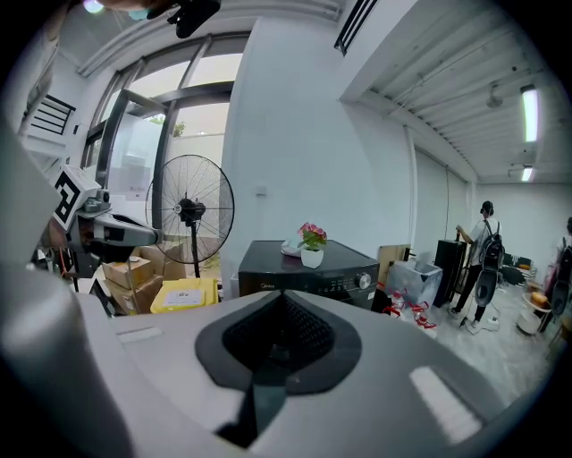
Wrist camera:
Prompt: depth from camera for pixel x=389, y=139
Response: It's roughly 123 centimeters from the lens.

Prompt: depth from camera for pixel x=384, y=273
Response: It's roughly 136 centimeters from the lens.

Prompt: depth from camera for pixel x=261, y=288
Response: It's roughly 44 centimeters from the lens.

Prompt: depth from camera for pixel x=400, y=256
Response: It's roughly 137 centimeters from the lens.

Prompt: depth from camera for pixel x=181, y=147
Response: It's roughly 128 centimeters from the lens.

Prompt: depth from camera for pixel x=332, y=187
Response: It's roughly 121 centimeters from the lens.

